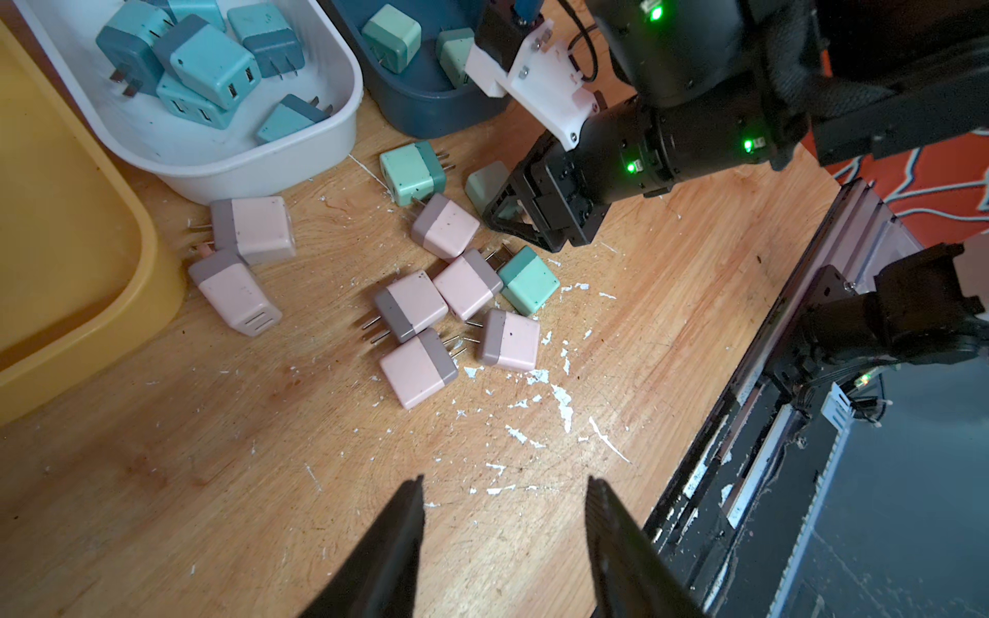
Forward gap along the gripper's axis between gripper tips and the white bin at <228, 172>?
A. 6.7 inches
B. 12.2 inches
A
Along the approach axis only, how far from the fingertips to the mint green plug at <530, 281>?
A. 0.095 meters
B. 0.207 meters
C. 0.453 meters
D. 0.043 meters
B
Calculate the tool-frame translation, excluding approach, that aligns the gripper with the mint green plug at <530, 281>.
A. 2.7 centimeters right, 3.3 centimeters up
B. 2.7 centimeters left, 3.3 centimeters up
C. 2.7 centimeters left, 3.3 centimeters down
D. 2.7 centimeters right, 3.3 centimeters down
D
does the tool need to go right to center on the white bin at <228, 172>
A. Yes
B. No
B
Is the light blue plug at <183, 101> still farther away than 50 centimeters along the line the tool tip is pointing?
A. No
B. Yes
A
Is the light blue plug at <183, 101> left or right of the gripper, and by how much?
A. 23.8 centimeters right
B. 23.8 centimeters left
B
